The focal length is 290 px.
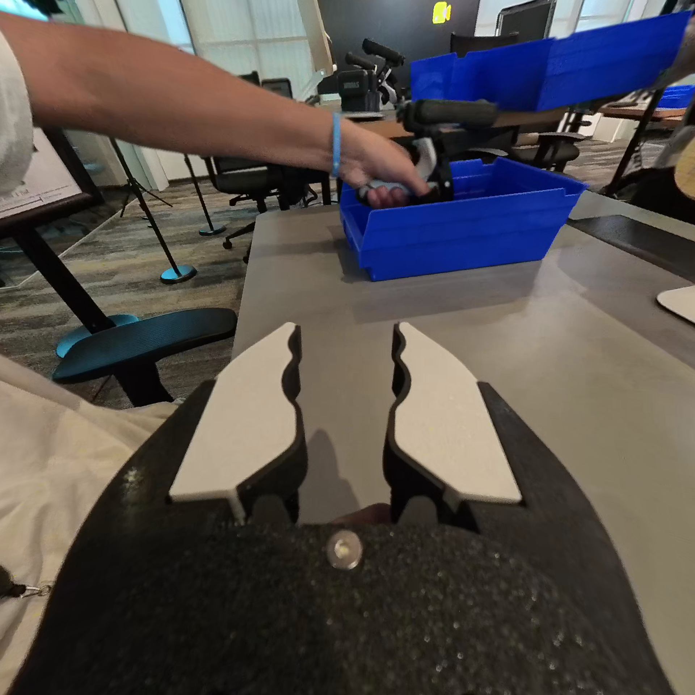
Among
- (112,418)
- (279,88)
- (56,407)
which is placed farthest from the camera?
(279,88)

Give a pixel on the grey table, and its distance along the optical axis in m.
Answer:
[489,357], 0.296 m

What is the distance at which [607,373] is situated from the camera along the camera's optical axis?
0.27m

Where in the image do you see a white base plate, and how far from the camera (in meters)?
(677, 304), 0.335 meters

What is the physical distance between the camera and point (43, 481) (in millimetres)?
244

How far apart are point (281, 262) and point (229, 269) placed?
1.86 metres

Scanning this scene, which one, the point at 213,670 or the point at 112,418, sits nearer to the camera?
the point at 213,670

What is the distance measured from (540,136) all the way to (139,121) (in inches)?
72.41

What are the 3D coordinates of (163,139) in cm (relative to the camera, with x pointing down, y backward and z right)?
(-25.2, -35.4, -22.4)

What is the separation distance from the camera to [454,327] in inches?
13.19

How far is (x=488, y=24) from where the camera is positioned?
366.3 centimetres

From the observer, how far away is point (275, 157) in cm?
38.2

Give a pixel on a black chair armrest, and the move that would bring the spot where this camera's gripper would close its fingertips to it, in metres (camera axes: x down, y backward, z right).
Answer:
(146, 338), offset (-0.003, -0.285, -0.294)

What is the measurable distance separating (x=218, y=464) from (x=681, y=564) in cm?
25.9

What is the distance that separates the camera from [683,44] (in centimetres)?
53.8

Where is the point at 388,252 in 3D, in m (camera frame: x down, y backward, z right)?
(-0.127, -0.390, 0.055)

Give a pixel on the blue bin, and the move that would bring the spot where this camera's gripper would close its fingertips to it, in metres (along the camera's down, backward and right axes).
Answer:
(462, 233), offset (-0.141, -0.240, 0.152)

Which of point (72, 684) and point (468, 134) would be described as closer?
point (72, 684)

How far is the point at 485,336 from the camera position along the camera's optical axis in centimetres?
32.0

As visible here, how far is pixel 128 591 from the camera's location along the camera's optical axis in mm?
46

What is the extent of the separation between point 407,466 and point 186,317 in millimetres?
476
